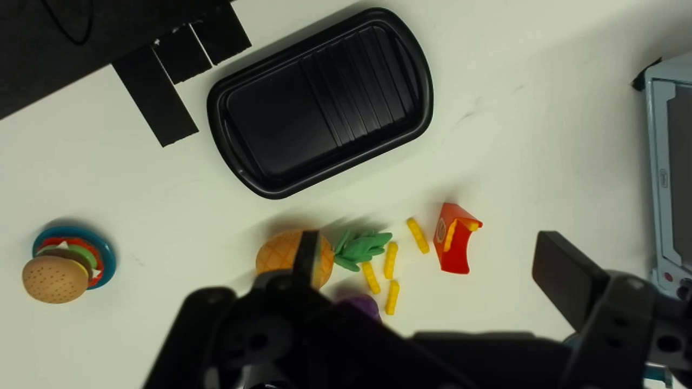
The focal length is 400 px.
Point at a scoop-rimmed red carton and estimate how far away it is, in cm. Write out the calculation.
Position in the image: (459, 245)
Endpoints: (446, 271), (463, 209)
Apparent span = √((463 - 446)² + (271 - 209)²) = 64 px
Actual span ≈ 8.1 cm
Depth = focal length · actual span / apparent span = 400 · 8.1 / 64 = 50.6 cm
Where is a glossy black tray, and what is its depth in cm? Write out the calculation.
Position in the image: (281, 127)
Endpoints: (221, 155), (425, 57)
Apparent span = √((425 - 221)² + (155 - 57)²) = 226 px
Actual span ≈ 26.4 cm
Depth = focal length · actual span / apparent span = 400 · 26.4 / 226 = 46.7 cm
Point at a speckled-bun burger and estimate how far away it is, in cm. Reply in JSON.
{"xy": [55, 279], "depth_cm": 47.3}
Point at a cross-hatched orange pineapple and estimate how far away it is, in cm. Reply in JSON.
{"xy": [279, 253], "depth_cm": 47.9}
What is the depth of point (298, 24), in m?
0.45
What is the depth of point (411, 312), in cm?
59.9
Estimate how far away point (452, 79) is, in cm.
48.2
